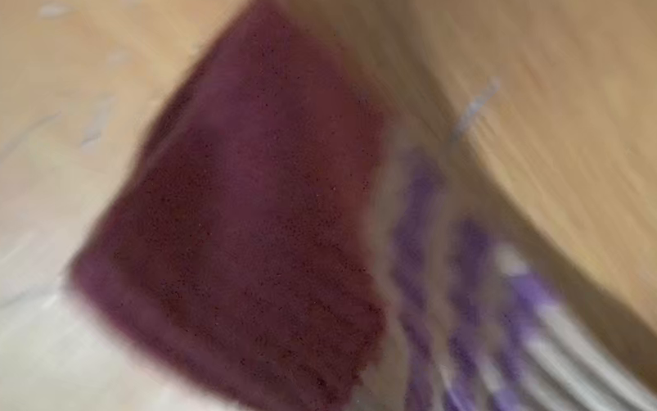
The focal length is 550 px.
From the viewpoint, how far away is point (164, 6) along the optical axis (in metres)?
0.13

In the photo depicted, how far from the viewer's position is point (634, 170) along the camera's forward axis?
0.477 ft

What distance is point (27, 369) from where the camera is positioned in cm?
15.3

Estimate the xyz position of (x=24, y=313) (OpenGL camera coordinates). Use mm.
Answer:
(-74, -24, -148)

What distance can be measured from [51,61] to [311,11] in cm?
6.1

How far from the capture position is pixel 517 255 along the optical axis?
5.96 inches

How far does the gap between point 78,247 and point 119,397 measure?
0.04 m

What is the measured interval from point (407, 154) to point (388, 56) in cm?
2.5

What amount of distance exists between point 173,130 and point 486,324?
0.10 metres

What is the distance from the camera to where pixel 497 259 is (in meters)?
0.15

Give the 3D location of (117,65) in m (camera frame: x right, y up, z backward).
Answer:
(-0.049, 0.031, -0.131)

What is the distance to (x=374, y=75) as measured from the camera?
13.5 centimetres

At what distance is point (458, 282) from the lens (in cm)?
15.3

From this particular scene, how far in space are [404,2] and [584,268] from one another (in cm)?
8.7

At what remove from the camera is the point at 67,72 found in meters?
0.13

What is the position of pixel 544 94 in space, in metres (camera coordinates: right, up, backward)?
(0.057, 0.027, -0.137)

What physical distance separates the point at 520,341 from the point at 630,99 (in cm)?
7.1

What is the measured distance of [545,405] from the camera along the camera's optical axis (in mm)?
166
